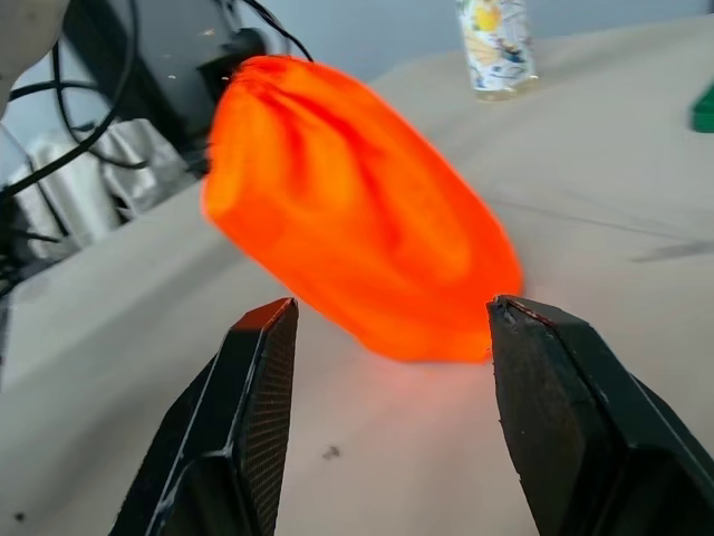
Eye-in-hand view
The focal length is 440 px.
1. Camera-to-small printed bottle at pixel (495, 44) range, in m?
approximately 0.443 m
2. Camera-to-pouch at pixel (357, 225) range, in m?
approximately 0.173 m
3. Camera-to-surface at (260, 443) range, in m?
approximately 0.066 m
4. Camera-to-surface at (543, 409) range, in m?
approximately 0.070 m
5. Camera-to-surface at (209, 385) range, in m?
approximately 0.067 m
